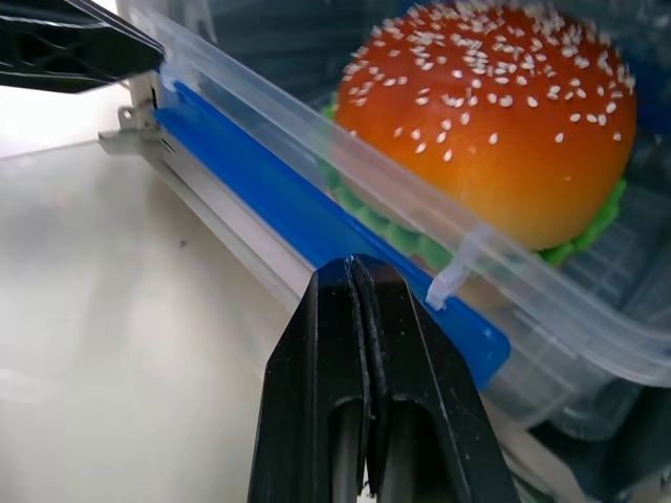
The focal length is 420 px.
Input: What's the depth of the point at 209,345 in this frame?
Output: Roughly 0.179 m.
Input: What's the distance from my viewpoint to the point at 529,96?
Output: Roughly 0.120 m.
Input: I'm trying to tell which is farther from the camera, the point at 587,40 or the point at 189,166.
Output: It would be the point at 189,166.
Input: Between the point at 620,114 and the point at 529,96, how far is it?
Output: It comes to 0.032 m.
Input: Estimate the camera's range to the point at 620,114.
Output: Somewhere near 0.127 m.
